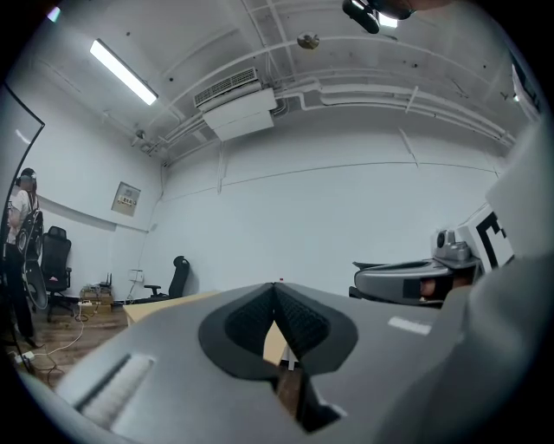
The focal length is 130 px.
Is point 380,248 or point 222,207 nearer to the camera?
point 380,248

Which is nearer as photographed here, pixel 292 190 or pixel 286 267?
pixel 286 267

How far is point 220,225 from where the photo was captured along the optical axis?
166.9 centimetres

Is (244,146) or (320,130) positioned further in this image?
(244,146)

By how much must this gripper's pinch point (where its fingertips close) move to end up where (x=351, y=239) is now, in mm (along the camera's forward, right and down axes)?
(1061, 747, 140)

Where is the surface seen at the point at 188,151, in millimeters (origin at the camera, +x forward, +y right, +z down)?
(2272, -1835, -1456)

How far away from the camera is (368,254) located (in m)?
1.086

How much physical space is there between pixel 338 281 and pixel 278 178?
1.351 meters

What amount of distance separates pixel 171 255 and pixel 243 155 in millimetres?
2044

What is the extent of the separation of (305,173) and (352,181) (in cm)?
55.7

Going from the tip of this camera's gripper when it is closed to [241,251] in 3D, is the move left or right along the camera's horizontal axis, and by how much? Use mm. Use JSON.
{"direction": "left", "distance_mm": 407}

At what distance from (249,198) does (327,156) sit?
44.58 inches

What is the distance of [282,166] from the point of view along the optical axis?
164.7 centimetres

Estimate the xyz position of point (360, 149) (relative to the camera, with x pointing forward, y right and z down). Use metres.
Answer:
(1.384, 1.096, -0.909)

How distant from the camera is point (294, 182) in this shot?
152.5cm

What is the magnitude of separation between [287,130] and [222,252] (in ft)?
6.685

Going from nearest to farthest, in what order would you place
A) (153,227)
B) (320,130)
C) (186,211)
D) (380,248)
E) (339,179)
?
1. (380,248)
2. (339,179)
3. (320,130)
4. (186,211)
5. (153,227)

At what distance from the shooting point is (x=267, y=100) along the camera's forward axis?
129.1 centimetres

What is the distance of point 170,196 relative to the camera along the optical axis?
2.292 m

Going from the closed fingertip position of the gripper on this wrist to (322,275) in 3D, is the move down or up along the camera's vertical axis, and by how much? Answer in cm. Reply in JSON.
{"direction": "down", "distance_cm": 47.8}

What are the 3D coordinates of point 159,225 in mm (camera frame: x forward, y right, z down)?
(2167, -2371, 99)

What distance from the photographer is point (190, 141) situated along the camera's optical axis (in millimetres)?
2205

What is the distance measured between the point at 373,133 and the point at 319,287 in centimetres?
211.4

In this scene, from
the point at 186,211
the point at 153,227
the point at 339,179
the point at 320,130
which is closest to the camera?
the point at 339,179

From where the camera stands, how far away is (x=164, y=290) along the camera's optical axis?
5.517 ft

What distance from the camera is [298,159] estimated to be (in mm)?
1608

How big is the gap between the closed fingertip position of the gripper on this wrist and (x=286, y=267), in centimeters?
125.2
